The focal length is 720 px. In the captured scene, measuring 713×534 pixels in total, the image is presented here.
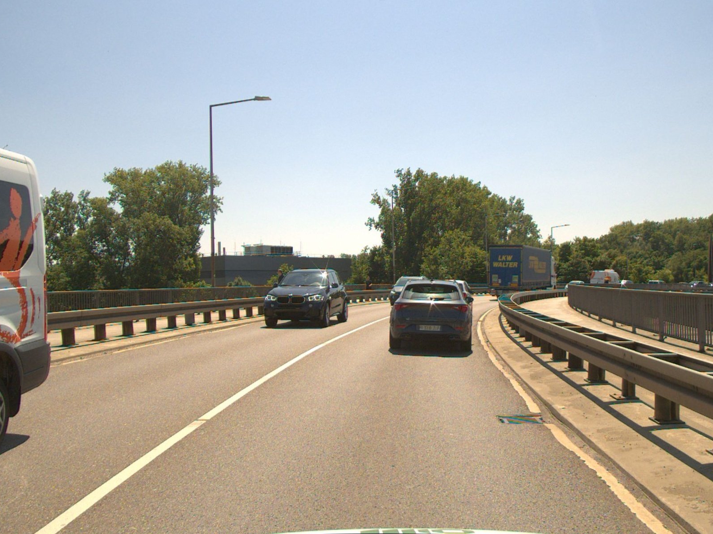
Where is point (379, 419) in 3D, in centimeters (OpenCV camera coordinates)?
(25, 156, 769)

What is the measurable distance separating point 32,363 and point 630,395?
248 inches

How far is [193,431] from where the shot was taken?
7.00 meters

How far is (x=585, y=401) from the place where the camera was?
830 cm

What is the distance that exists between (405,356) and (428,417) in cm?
621

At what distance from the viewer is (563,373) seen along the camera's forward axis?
1046 centimetres

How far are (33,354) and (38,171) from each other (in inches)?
63.3

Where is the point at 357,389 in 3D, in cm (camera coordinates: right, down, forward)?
(1, 156, 967)

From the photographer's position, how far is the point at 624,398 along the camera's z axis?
8127 mm

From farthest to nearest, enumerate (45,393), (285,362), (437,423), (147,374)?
(285,362) → (147,374) → (437,423) → (45,393)

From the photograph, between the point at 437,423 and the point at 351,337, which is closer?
the point at 437,423

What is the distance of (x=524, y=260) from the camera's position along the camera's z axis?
54697mm

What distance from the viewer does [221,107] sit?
1214 inches

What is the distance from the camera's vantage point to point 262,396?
9012 mm

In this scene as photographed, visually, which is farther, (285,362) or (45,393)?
(285,362)

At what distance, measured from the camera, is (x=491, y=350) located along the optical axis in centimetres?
1525

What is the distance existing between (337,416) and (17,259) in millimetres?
3515

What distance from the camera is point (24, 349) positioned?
6558 millimetres

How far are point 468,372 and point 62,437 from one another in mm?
6790

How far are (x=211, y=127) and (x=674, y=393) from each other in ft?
89.4

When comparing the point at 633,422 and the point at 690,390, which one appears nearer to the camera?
the point at 690,390

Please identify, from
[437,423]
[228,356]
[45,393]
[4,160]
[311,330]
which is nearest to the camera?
[4,160]

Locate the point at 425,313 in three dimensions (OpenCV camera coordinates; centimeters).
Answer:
(134, 86, 1402)
